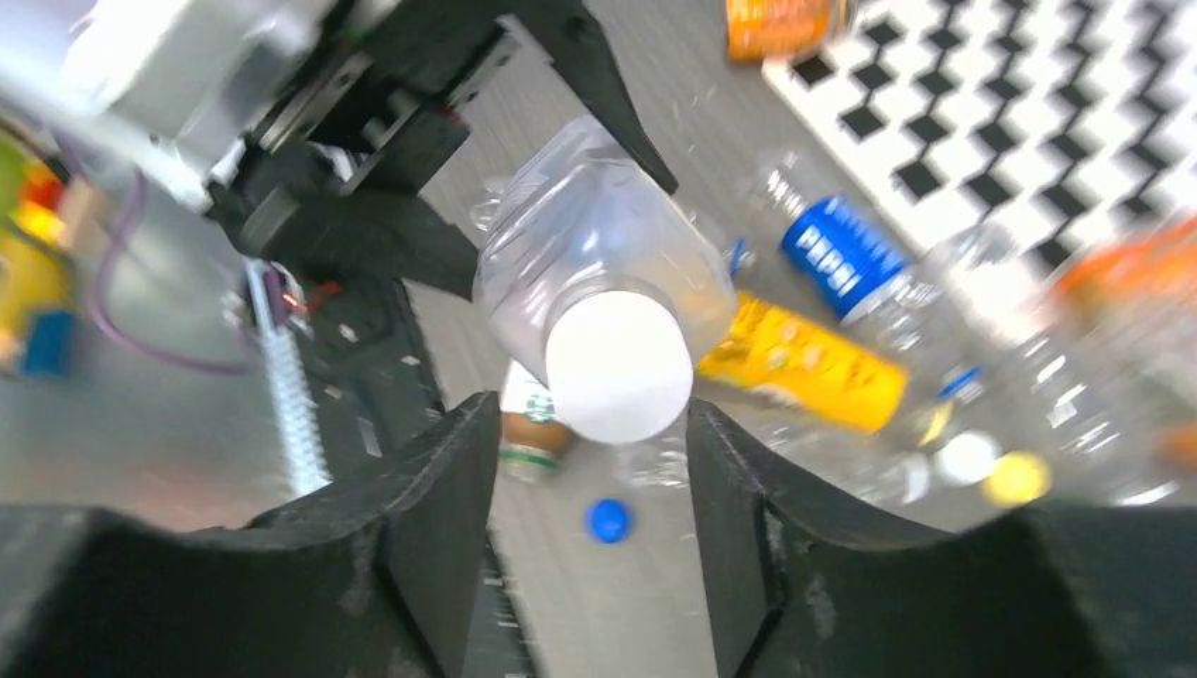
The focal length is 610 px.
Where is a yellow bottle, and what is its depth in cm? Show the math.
Location: (784, 356)
Opposite edges: (816, 413), (847, 339)
Apparent size = sqrt((847 - 816)**2 + (413 - 339)**2) = 80 px
True size ~ 5.3 cm
Depth = focal length * true size / apparent size = 610 * 5.3 / 80 = 40.4 cm
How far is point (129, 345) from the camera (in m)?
0.58
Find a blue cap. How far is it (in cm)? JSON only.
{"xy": [609, 519], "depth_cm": 42.6}
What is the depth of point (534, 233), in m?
0.21
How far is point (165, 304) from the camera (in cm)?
59.6
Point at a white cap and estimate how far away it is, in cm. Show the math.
Location: (617, 353)
Opposite edges: (594, 297), (641, 440)
Apparent size = sqrt((641 - 594)**2 + (440 - 297)**2) = 151 px
True size ~ 4.2 cm
Depth = focal length * true size / apparent size = 610 * 4.2 / 151 = 17.0 cm
